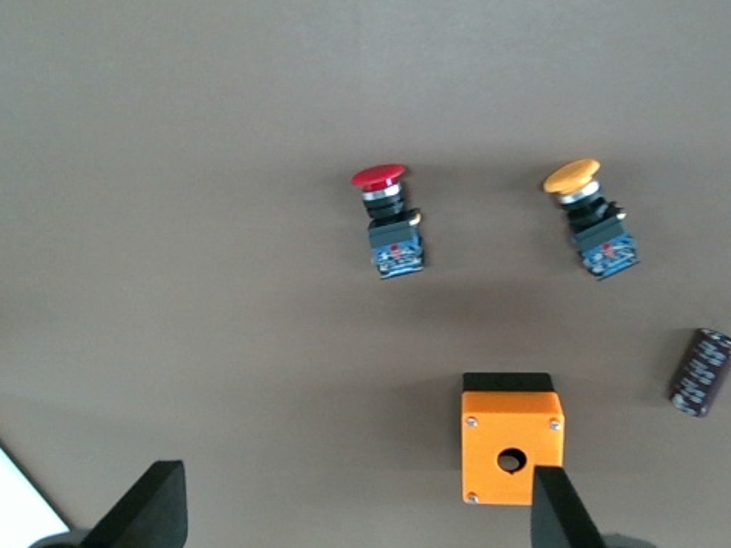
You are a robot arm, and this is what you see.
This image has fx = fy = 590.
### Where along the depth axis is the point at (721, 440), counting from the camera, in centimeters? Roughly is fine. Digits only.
46

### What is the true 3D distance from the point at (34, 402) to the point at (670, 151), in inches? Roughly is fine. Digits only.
23

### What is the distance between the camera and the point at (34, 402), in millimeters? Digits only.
553

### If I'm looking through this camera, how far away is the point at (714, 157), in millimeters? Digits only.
397

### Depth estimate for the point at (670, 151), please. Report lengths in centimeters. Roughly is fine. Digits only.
40

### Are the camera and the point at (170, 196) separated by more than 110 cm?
no

